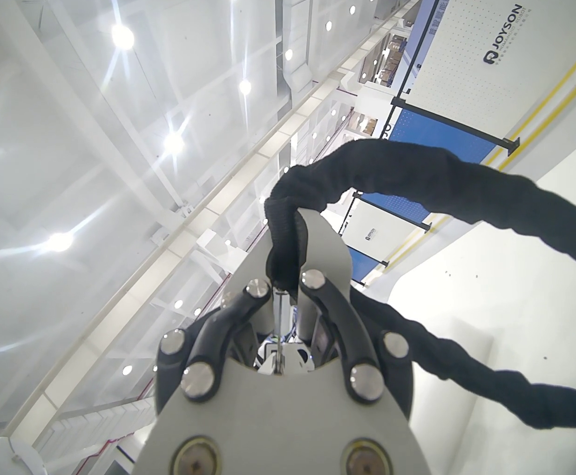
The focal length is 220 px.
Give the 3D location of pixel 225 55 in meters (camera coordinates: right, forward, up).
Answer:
(-1.098, 3.728, 3.208)

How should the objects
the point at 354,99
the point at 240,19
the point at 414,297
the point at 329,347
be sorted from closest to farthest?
the point at 329,347, the point at 414,297, the point at 240,19, the point at 354,99

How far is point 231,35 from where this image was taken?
141.80 inches

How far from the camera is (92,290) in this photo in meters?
3.612

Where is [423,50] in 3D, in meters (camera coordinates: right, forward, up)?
(1.267, 1.941, 1.742)

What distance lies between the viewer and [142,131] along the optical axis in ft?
10.909

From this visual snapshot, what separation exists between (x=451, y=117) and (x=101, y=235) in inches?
191.64

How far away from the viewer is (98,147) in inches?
114.18

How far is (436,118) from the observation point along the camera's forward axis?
2036 mm

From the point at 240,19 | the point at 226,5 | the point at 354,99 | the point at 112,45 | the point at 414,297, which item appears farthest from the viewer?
the point at 354,99

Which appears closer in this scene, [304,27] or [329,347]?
[329,347]

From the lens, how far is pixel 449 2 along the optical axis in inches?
58.01

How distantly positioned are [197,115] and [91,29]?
178.6 centimetres

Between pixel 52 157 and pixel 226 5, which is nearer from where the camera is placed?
pixel 52 157

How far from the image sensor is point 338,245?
0.102 m

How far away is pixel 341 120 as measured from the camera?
6.417 m

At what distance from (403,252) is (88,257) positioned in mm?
5101

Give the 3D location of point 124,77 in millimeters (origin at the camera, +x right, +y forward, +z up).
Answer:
(-2238, 2806, 2181)

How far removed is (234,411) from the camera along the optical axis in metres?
0.053

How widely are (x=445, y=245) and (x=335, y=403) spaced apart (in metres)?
2.900

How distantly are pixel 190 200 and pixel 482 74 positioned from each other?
15.440ft

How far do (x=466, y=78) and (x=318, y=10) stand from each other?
459.0cm

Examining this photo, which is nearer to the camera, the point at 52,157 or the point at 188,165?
the point at 52,157
